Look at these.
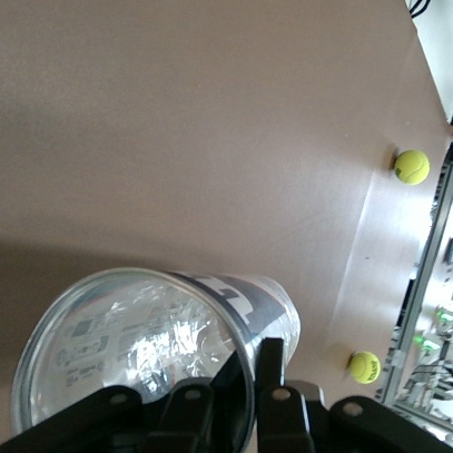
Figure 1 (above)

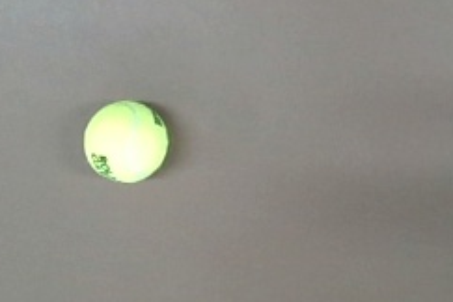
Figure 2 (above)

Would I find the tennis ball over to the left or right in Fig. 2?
left
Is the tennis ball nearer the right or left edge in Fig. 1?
right
